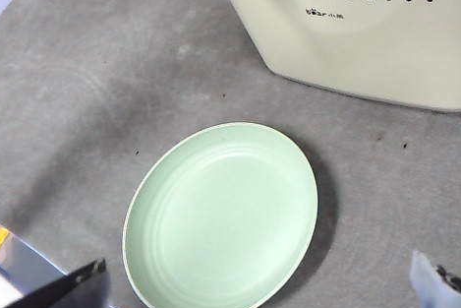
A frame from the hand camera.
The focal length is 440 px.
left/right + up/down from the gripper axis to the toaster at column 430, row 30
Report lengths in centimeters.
11.1 cm right, 6.2 cm up
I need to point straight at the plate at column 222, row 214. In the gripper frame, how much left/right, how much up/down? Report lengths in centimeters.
4.2 cm left, 11.0 cm down
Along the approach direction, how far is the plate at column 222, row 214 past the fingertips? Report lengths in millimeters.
278 mm
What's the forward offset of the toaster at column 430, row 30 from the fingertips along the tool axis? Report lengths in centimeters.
20.3 cm
